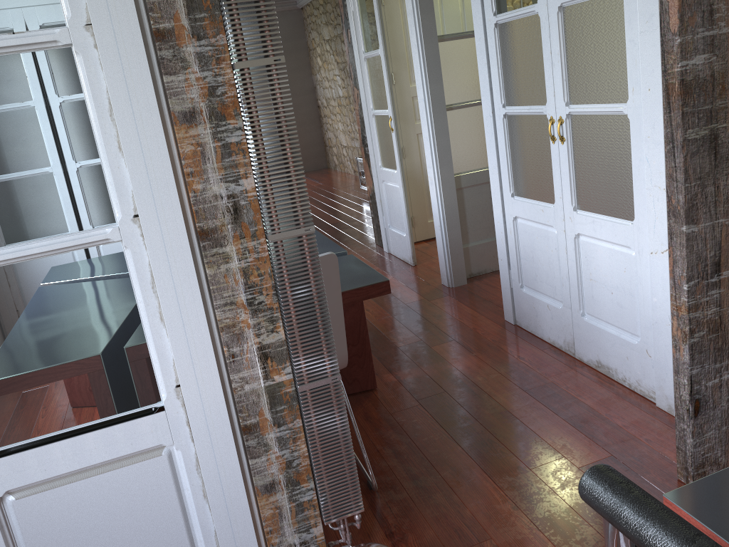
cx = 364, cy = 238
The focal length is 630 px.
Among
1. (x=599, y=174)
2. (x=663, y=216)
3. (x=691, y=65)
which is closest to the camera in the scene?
(x=691, y=65)

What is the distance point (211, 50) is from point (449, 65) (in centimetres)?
286

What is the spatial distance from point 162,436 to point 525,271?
2196 mm

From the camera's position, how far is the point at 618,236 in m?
2.50

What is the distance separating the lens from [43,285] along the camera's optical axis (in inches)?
55.4

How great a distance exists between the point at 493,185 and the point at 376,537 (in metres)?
1.92

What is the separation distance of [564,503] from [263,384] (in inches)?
44.5

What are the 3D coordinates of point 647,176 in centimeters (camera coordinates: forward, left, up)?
(227, -102, 22)

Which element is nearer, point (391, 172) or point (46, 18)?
point (46, 18)

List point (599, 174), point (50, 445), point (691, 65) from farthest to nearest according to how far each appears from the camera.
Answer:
point (599, 174)
point (691, 65)
point (50, 445)

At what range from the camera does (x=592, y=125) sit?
2.53 meters

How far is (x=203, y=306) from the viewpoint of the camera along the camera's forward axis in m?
1.52

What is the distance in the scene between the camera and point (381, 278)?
2471 millimetres

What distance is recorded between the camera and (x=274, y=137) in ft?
4.96

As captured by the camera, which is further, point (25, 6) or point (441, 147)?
point (441, 147)

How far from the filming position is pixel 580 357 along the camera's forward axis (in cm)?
294

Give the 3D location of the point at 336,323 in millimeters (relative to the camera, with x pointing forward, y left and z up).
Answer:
(2055, 92, -276)

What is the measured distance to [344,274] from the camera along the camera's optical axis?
2596 millimetres

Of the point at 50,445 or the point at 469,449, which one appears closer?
the point at 50,445

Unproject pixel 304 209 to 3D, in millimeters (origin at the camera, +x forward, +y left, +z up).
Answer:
(1521, 145, 69)

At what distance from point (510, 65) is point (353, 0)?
2166 mm

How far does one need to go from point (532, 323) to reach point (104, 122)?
2.50m

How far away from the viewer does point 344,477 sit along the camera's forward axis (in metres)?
1.68
